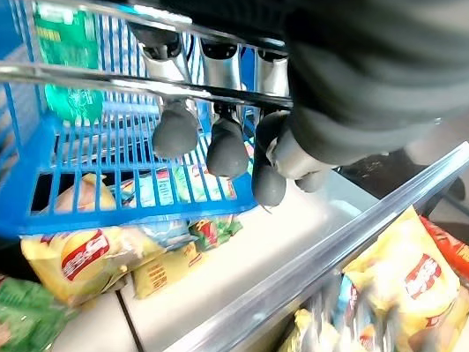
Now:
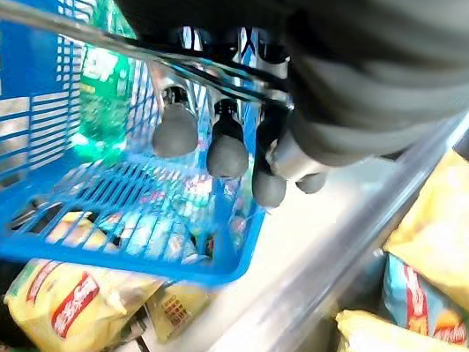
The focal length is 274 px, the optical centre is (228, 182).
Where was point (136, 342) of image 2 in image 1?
[115, 294]
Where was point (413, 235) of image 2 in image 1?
[365, 268]
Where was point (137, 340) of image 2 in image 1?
[116, 292]
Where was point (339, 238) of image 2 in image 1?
[314, 259]
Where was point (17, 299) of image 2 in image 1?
[30, 240]
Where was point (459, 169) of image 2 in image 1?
[412, 224]
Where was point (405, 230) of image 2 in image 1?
[360, 261]
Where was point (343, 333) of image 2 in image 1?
[297, 326]
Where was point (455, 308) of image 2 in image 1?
[378, 325]
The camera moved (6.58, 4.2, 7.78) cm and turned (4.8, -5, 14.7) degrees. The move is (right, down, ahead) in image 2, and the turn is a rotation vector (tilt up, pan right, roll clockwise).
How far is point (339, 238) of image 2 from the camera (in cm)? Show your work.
Same point in image 1: (314, 259)
Lens distortion: small
With the camera's turn undone = (314, 259) rotated by (-4.8, 5, -14.7) degrees = (364, 258)
Disparity in x = 364 − 339 = 25 px
Pixels from centre = 364 − 228 = 136 px
Depth = (focal length × move right − pixels from centre × move ahead) / disparity = (274 × 6.58 − 136 × 7.78) / 25 = (1802.92 − 1058.08) / 25 = 744.84 / 25 = 29.8 cm
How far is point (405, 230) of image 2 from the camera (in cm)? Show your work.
Same point in image 1: (360, 261)
Lens distortion: small
With the camera's turn undone = (360, 261) rotated by (-4.8, 5, -14.7) degrees = (415, 249)
Disparity in y = 249 − 230 = 19 px
Pixels from centre = 249 − 182 = 67 px
Depth = (focal length × move down − pixels from centre × move ahead) / disparity = (274 × 4.2 − 67 × 7.78) / 19 = (1150.8 − 521.26) / 19 = 629.54 / 19 = 33.1 cm
